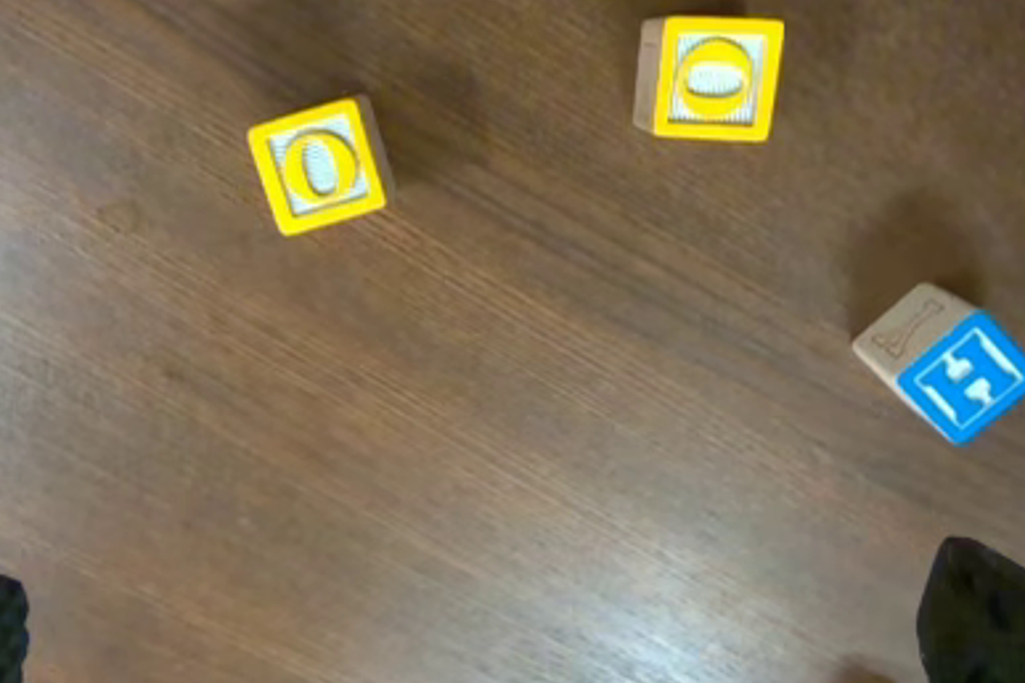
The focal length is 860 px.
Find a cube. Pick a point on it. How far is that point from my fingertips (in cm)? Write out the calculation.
Where the fingertips would meet: pixel (437, 610), depth ≈ 9.5 cm
Cube: pixel (936, 345), depth ≈ 23.8 cm
Ahead = object depth - fingertip depth = 23.8 - 9.5 = 14.3 cm
Right of the fingertips ≈ 13.8 cm
Down from the fingertips ≈ -2.3 cm
Distance = √(ahead² + right² + down²) = √(14.3² + 13.8² + (-2.3)²) = 20.0 cm
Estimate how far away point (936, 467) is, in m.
0.28
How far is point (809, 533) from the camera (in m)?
0.29
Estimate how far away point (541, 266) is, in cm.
26.7
